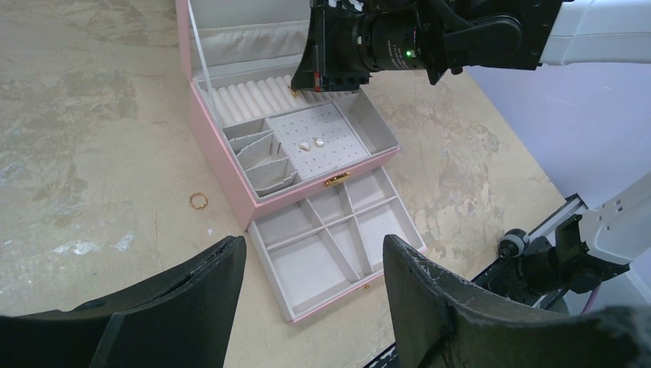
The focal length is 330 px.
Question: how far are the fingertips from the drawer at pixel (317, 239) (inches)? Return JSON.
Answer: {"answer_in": 11.3}

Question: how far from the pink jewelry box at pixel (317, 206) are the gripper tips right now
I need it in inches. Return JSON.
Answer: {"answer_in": 11.9}

